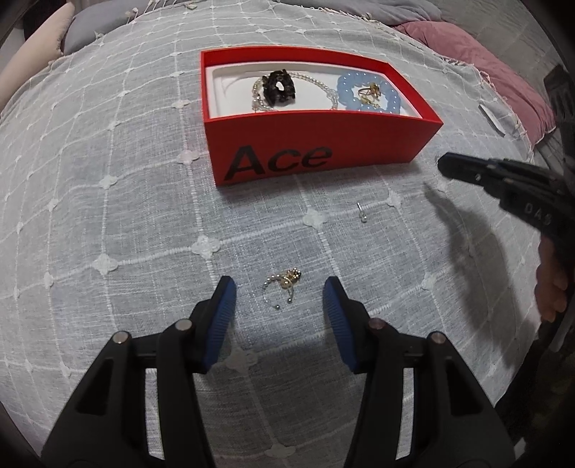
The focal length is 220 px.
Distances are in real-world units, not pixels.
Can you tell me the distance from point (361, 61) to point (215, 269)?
0.707 ft

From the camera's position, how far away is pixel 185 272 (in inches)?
4.71

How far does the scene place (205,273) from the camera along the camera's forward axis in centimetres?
12.1

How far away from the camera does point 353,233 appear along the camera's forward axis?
142 mm

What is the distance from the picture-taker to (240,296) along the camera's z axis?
11.9cm

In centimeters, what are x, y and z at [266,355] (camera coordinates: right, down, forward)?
(-0.6, 7.0, 10.7)

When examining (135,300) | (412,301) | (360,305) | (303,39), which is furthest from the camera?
(303,39)

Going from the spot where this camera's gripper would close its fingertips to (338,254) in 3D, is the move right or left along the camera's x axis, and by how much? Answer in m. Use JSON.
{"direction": "right", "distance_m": 0.038}

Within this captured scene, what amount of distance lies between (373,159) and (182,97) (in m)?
0.185

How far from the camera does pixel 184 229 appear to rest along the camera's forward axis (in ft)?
0.425

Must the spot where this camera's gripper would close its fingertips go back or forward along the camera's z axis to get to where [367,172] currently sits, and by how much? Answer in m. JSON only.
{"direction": "forward", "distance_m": 0.033}

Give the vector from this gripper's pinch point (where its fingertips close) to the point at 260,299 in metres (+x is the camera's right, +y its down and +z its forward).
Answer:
(-0.010, 0.006, -0.011)

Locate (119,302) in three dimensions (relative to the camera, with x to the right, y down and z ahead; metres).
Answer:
(-0.097, 0.046, 0.105)

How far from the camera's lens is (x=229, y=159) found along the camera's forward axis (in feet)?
0.393

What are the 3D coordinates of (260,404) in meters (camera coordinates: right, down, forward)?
(-0.010, 0.099, 0.094)

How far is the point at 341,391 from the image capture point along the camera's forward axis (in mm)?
102

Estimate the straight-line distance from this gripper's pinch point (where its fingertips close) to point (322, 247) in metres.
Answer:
0.036

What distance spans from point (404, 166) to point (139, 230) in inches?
8.60

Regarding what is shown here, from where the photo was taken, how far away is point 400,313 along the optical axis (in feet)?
0.407

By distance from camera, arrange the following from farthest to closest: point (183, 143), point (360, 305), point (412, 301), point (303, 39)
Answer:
point (303, 39)
point (183, 143)
point (412, 301)
point (360, 305)

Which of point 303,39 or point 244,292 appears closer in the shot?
point 244,292

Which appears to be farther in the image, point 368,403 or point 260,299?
point 260,299

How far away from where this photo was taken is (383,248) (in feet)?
0.461

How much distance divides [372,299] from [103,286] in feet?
0.567

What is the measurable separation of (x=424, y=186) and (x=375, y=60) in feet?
0.429

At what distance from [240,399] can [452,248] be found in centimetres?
19.4

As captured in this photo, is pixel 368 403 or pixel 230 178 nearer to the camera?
pixel 368 403
